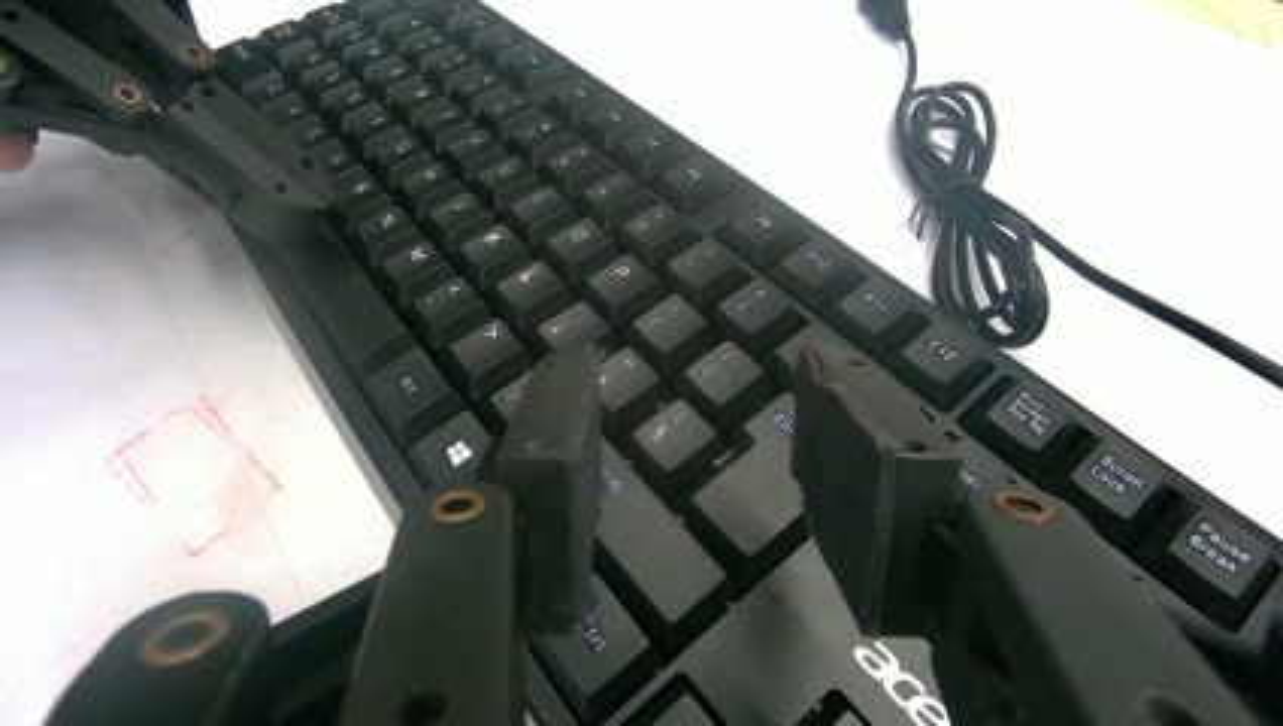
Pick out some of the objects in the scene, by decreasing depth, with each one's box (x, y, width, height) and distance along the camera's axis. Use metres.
1. black computer keyboard: [218, 0, 1065, 723], 0.191 m
2. coiled black cable: [862, 0, 421, 387], 0.185 m

